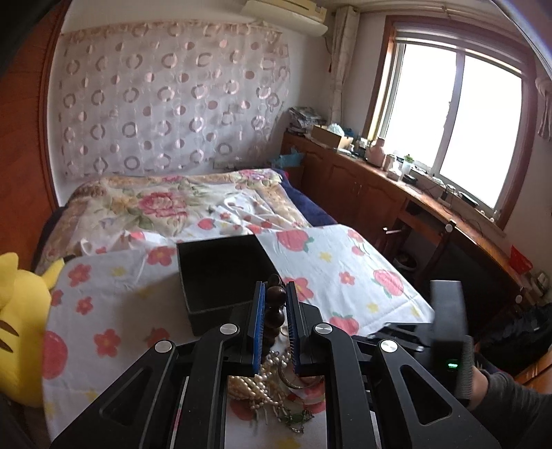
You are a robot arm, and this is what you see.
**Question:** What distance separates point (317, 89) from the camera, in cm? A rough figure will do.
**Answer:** 197cm

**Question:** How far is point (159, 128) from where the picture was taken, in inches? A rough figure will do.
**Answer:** 60in

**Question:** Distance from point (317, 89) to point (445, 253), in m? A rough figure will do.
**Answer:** 2.18m

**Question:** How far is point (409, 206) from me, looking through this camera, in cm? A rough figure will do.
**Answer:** 118cm

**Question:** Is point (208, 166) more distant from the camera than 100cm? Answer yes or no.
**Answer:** yes

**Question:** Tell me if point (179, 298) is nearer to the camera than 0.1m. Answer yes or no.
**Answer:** no

